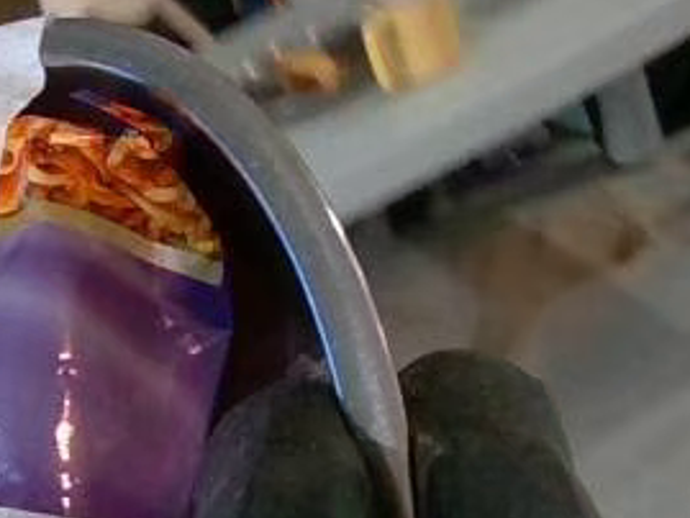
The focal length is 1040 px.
Tell me by how much point x=627, y=42 is farther from the camera than point x=447, y=396. Measure in m. -> Approx. 0.865 metres.
Are the camera and the purple snack packet located at x=26, y=432 less than 0.19 metres apart? -> Yes.
Estimate the distance from the camera to point x=126, y=326. Measure in m. -> Approx. 0.109 metres.
